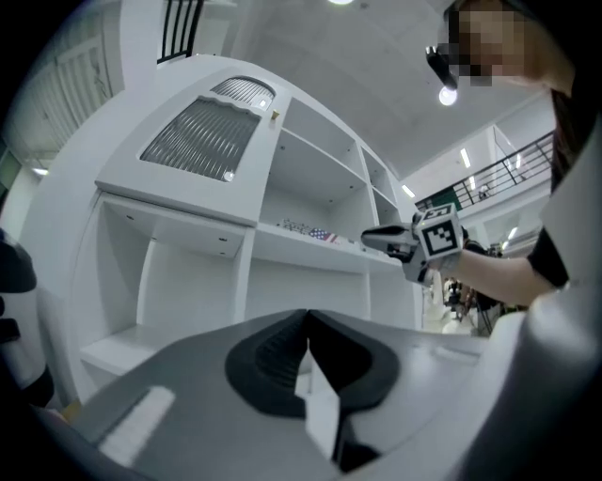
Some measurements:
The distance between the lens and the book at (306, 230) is 12.6 inches.
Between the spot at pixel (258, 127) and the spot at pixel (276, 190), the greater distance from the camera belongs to the spot at pixel (276, 190).
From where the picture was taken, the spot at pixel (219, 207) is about 7.7 inches away.
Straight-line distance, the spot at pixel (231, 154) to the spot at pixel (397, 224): 15.3 inches.
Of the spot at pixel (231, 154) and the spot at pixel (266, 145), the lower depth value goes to the spot at pixel (231, 154).
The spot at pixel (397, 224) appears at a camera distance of 11.7 inches.
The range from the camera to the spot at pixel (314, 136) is 25.8 inches.
